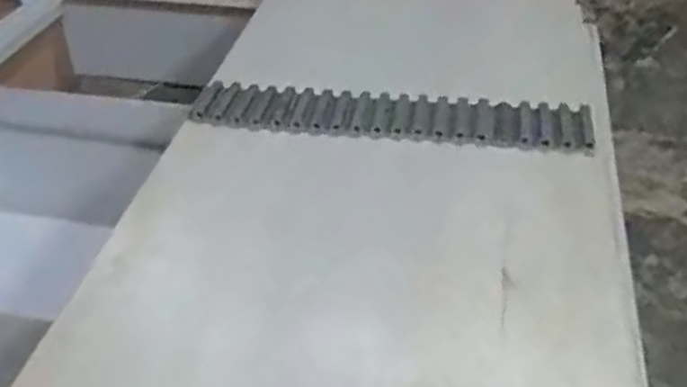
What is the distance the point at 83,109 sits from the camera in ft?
6.359

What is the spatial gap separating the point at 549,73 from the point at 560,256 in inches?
30.27

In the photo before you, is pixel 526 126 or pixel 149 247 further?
pixel 526 126

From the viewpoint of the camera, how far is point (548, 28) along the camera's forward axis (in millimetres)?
1793

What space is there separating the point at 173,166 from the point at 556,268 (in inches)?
27.42

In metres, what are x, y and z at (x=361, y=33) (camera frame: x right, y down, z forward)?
(0.046, -0.414, 1.845)

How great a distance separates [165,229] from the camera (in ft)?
3.845

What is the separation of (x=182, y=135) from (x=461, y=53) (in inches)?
31.33

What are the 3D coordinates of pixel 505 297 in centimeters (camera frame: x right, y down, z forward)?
(24.5, 15.7, 107.2)

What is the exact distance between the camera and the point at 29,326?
4.602ft

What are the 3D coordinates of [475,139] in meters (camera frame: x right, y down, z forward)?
(0.252, -0.104, 1.358)

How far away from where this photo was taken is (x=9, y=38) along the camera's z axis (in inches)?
81.23

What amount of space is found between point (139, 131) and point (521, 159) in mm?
1121

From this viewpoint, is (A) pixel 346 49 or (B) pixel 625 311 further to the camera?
(A) pixel 346 49

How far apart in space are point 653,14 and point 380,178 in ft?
5.741

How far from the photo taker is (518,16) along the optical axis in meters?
1.823

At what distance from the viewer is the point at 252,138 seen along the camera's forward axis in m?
1.396

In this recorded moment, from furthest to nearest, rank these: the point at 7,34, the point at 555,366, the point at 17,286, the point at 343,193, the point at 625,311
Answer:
the point at 7,34
the point at 17,286
the point at 343,193
the point at 625,311
the point at 555,366

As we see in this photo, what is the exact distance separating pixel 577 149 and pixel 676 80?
118.7cm

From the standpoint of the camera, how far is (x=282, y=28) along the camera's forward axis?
1.826m

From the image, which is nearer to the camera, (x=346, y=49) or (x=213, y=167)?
(x=213, y=167)

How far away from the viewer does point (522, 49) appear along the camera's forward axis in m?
1.798

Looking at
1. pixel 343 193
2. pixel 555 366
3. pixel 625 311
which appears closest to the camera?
pixel 555 366
